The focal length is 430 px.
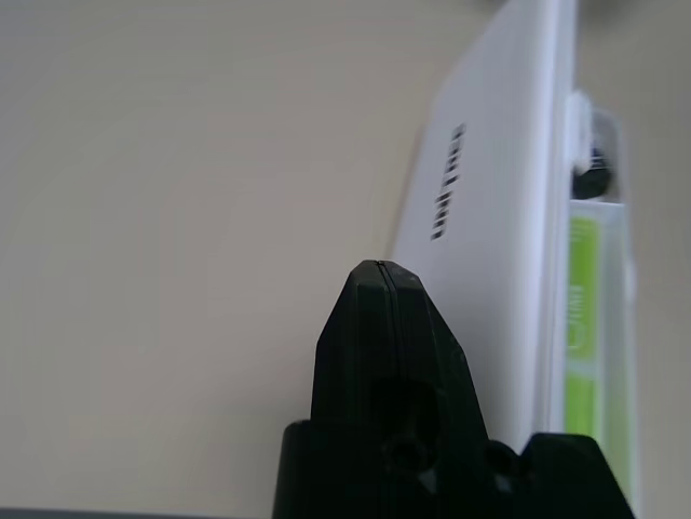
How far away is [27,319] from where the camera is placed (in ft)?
0.760

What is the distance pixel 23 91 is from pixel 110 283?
0.269 meters

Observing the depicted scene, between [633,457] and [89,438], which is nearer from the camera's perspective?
[633,457]

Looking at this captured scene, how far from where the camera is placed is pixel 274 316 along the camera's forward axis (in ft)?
0.655

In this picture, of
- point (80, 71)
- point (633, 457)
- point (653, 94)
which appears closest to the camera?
point (633, 457)

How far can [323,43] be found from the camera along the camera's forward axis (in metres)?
0.317

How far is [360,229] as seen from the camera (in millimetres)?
216

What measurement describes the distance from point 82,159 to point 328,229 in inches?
7.99

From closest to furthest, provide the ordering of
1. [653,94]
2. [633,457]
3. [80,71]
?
1. [633,457]
2. [653,94]
3. [80,71]

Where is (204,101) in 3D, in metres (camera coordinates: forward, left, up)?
(0.308, 0.101, 0.116)

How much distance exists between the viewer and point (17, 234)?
10.72 inches

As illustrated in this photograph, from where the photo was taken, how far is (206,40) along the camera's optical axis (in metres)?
0.355

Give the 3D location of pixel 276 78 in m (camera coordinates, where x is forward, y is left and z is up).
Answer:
(0.305, 0.048, 0.131)

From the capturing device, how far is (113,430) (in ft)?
0.612

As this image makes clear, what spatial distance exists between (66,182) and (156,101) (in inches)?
3.46

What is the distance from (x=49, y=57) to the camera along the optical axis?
402 millimetres

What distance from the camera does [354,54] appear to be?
0.991ft

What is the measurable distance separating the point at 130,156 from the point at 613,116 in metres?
0.297

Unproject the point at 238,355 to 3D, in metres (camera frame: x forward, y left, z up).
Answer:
(0.193, 0.048, -0.042)

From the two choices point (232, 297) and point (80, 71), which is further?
point (80, 71)

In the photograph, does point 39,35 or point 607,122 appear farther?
point 39,35

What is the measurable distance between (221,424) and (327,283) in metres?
0.076

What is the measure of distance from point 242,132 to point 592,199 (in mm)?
207
